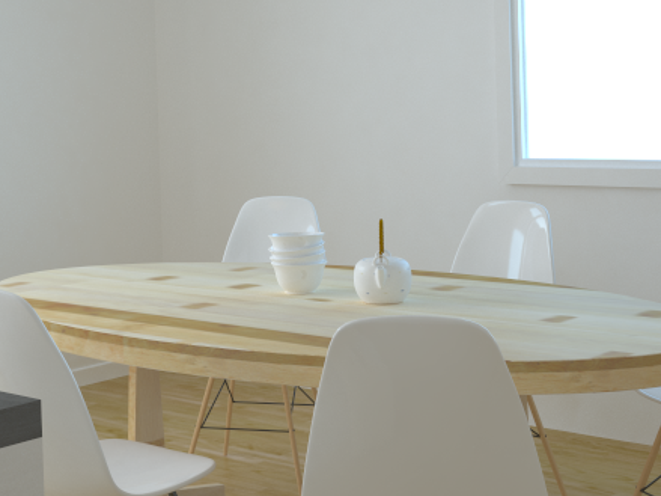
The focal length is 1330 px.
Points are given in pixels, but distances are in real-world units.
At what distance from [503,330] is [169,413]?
264cm

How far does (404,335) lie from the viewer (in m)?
2.19

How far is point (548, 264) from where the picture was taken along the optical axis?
161 inches

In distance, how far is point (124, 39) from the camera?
5.97 meters

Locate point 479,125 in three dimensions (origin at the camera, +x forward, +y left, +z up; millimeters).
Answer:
(5050, -564, 463)

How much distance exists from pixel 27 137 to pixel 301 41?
1233 millimetres

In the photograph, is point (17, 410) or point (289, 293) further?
point (289, 293)

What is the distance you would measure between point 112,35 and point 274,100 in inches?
33.1

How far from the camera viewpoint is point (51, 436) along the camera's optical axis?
2640 mm

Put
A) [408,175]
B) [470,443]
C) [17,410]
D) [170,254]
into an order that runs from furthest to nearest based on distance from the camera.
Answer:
1. [170,254]
2. [408,175]
3. [470,443]
4. [17,410]

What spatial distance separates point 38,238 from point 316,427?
3.61 metres

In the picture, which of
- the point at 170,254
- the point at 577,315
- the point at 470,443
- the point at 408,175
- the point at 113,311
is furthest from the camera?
the point at 170,254

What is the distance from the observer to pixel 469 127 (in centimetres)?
508

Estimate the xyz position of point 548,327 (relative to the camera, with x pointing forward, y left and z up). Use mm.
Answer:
(3004, -482, -174)

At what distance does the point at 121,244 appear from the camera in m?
6.04

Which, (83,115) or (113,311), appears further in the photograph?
(83,115)

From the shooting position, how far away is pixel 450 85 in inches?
201

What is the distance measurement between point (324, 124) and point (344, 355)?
3.38 m

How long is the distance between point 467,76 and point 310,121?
0.81m

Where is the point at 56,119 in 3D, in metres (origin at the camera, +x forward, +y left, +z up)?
(5.71, 1.19, 0.55)

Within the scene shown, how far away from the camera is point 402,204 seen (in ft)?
17.5

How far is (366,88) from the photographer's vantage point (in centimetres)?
537

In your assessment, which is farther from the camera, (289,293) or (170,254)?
(170,254)
